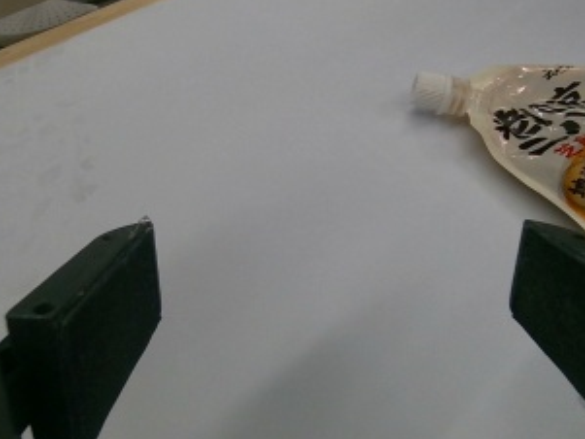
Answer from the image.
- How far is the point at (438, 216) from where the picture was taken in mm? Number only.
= 183
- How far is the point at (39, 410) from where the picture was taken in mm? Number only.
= 64
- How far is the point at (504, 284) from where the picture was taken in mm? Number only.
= 160
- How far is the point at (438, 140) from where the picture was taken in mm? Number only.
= 213
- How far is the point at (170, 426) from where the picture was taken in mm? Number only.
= 143
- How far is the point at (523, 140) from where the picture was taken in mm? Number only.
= 195
